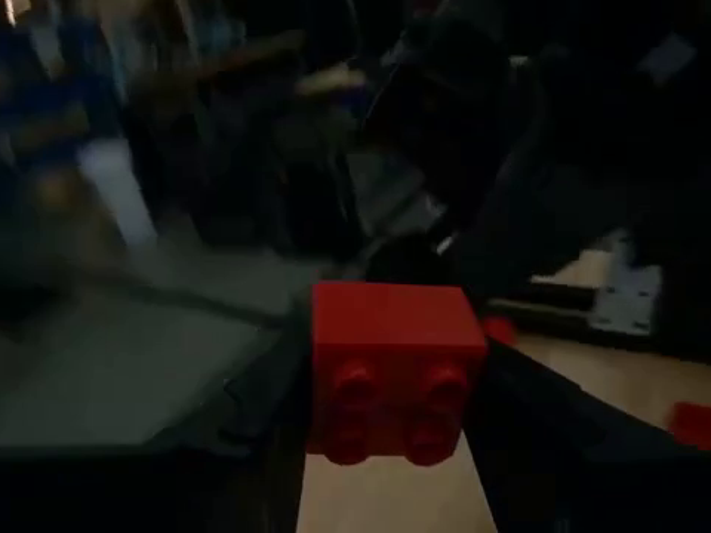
between the red block @ (x=397, y=369) and pixel (x=52, y=258) which is further from camera
Options: the red block @ (x=397, y=369) | pixel (x=52, y=258)
=> pixel (x=52, y=258)
between pixel (x=138, y=296) and pixel (x=624, y=240) which is further from camera
Options: pixel (x=624, y=240) | pixel (x=138, y=296)
=> pixel (x=138, y=296)
between pixel (x=334, y=168) and pixel (x=369, y=407) which is further from camera
Options: pixel (x=369, y=407) | pixel (x=334, y=168)
=> pixel (x=334, y=168)
